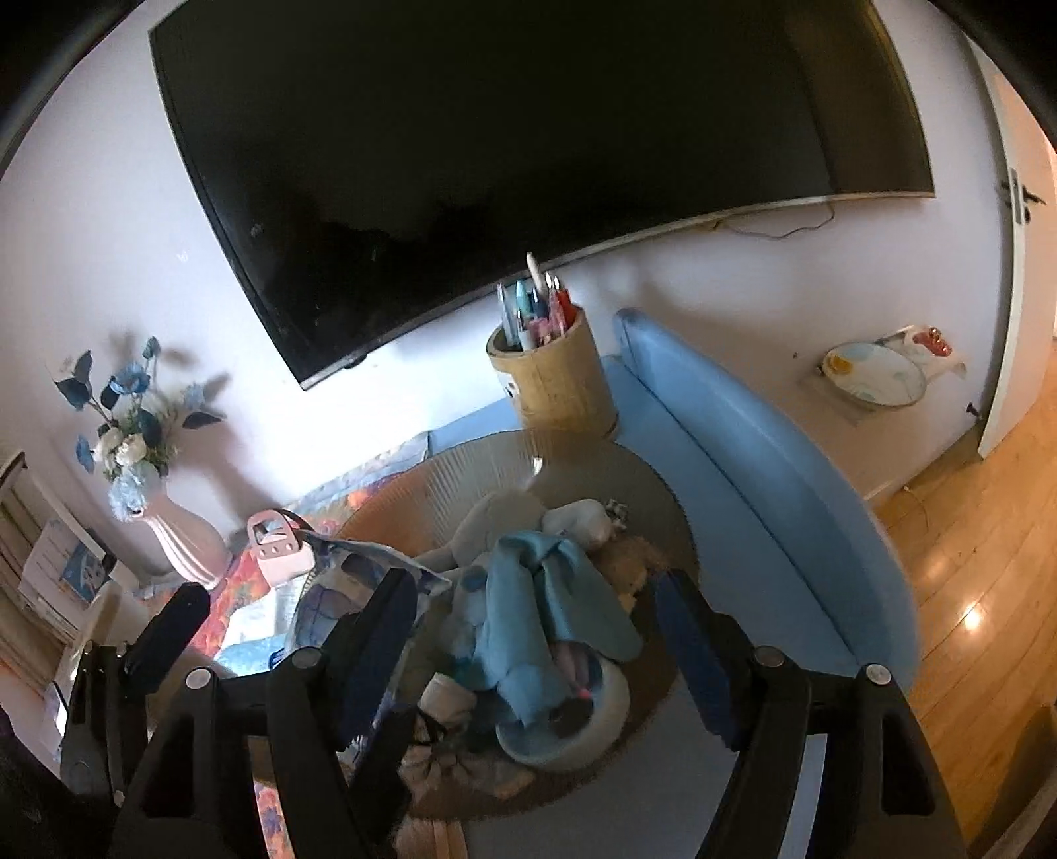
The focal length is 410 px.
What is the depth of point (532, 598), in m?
0.18
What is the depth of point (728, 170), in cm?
30.3
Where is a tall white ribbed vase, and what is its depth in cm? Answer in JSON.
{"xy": [196, 550], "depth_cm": 43.1}
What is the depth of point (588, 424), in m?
0.37
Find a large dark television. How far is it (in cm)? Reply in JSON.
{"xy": [380, 159], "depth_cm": 25.7}
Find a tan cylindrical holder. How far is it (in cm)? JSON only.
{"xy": [555, 386], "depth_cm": 33.8}
